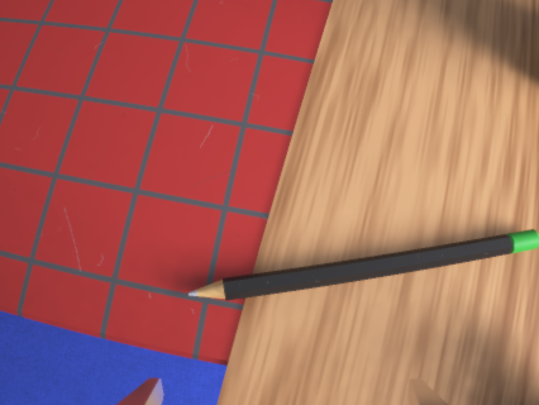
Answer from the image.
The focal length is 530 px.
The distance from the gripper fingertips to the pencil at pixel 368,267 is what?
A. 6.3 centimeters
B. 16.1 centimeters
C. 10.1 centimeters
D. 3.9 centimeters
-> A.
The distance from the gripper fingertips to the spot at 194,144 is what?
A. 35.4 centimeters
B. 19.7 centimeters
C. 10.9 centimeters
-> C.
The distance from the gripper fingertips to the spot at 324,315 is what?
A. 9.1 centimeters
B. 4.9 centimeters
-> B.
